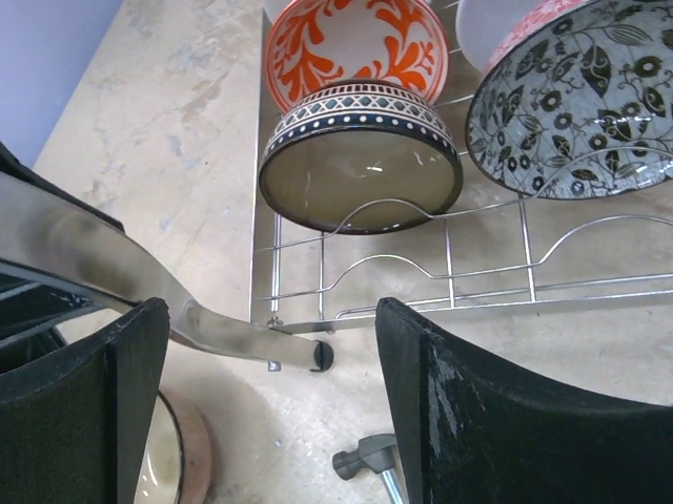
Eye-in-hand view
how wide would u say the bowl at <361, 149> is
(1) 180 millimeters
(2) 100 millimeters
(2)

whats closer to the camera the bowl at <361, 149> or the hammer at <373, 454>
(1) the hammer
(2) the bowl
(2)

